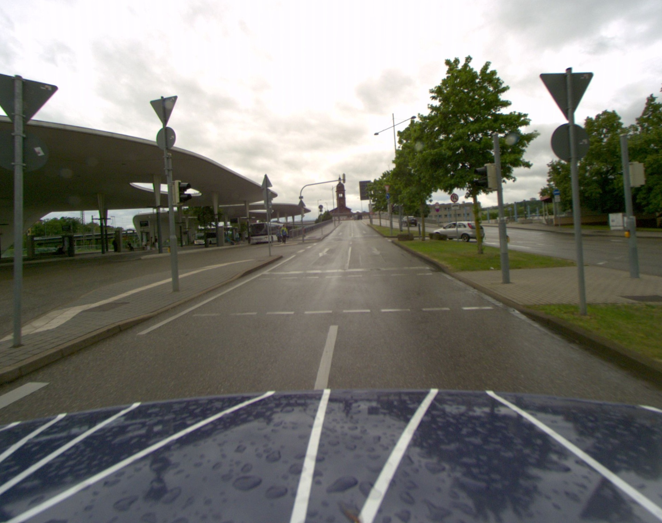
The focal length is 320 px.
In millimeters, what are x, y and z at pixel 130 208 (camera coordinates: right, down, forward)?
(-31434, -8413, 48793)

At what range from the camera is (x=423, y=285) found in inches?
342

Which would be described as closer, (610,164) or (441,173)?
(441,173)

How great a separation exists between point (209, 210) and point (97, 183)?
2821 centimetres

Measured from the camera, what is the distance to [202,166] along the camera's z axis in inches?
1016

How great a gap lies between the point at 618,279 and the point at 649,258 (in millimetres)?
6059

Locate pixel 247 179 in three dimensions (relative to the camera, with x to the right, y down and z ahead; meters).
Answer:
(-9.29, -9.13, 34.20)

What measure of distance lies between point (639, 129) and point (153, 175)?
144 feet

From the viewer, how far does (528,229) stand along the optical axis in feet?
113

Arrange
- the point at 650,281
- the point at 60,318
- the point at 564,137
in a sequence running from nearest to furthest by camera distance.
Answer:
1. the point at 564,137
2. the point at 60,318
3. the point at 650,281

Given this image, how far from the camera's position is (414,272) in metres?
10.8

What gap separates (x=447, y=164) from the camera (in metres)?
12.4

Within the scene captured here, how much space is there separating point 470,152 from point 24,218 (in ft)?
196

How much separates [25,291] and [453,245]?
19024mm

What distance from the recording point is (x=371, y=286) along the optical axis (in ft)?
28.7

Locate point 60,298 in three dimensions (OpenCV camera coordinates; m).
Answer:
(-7.53, 0.99, 8.88)

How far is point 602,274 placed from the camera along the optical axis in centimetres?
946

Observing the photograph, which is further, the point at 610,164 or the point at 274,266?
the point at 610,164

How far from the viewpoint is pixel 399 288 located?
8380 mm

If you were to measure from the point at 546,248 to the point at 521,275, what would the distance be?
9.91m

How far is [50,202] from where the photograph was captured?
3682cm

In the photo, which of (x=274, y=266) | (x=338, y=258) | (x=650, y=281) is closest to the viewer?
(x=650, y=281)

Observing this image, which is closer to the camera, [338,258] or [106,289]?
[106,289]
